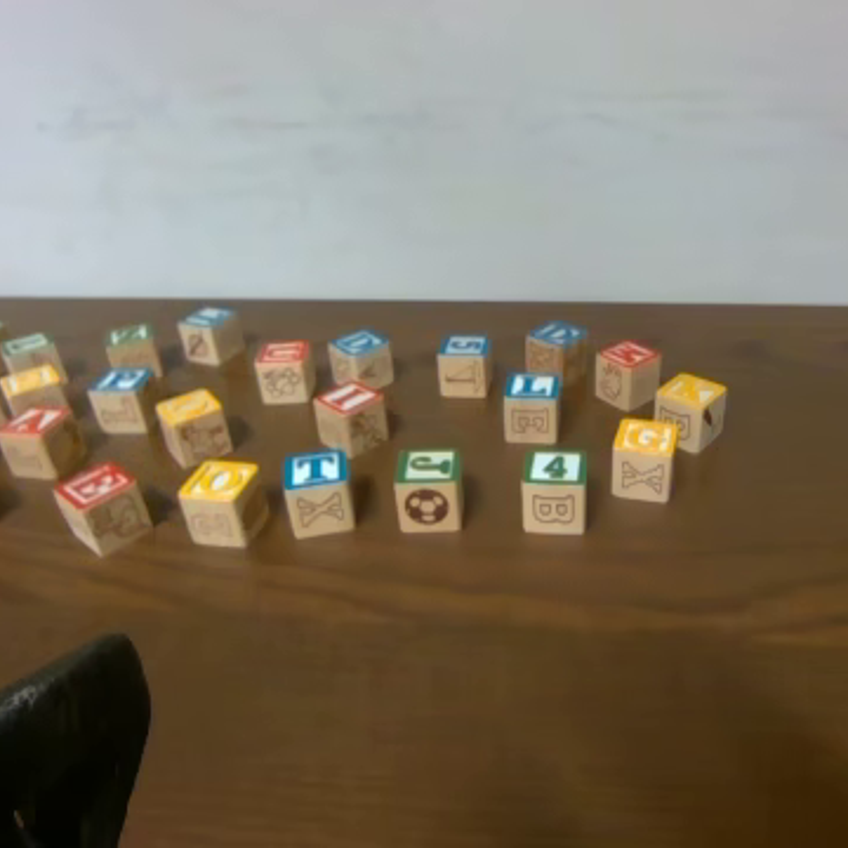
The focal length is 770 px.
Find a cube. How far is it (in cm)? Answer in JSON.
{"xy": [691, 399], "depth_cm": 42.2}
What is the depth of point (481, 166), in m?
0.574
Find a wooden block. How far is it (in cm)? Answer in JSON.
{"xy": [319, 491], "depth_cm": 36.6}
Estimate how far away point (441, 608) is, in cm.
33.6
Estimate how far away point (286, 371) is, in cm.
47.8
